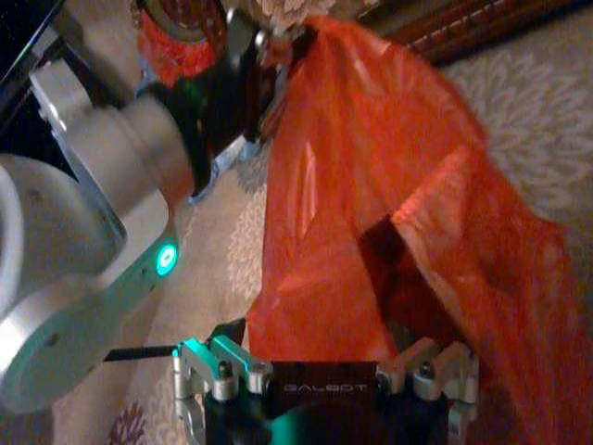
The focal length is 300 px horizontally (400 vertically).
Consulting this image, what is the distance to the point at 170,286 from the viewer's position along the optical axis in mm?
1137
